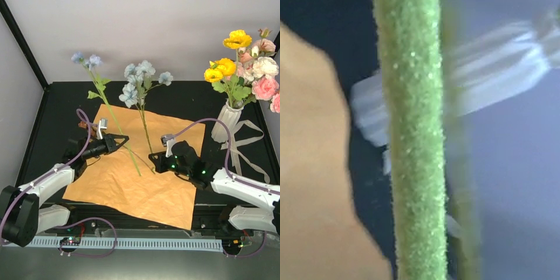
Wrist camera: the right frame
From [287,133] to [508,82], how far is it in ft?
0.743

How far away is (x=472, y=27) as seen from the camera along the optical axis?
78.8 cm

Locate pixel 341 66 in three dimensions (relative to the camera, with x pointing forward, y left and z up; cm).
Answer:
(54.0, 9.1, 8.5)

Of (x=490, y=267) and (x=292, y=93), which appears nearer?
(x=292, y=93)

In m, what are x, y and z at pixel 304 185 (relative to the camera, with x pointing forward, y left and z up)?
(0.393, 0.099, -0.039)

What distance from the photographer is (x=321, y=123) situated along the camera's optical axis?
0.445 m

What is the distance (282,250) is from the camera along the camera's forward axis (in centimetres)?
33.8

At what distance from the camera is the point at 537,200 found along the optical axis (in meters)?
0.753

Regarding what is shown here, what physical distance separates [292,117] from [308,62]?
86 millimetres

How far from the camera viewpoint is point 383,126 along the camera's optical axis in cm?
52.5

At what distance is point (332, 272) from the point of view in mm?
367

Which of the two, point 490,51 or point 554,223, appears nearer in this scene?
point 490,51

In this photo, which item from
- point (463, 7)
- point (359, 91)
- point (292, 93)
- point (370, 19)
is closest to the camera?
point (292, 93)

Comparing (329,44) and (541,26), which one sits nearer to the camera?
(541,26)

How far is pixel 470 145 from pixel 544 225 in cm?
18.1

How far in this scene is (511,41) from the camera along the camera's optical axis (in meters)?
0.464

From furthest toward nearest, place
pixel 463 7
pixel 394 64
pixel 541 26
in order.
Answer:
pixel 463 7
pixel 541 26
pixel 394 64

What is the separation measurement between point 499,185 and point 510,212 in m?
0.049

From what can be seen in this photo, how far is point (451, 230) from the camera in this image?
666 millimetres

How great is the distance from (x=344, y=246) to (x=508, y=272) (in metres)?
0.451

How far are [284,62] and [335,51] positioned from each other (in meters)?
0.118

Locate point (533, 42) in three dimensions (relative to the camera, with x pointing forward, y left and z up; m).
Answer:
(0.462, -0.113, 0.096)

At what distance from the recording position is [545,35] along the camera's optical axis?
45.7cm
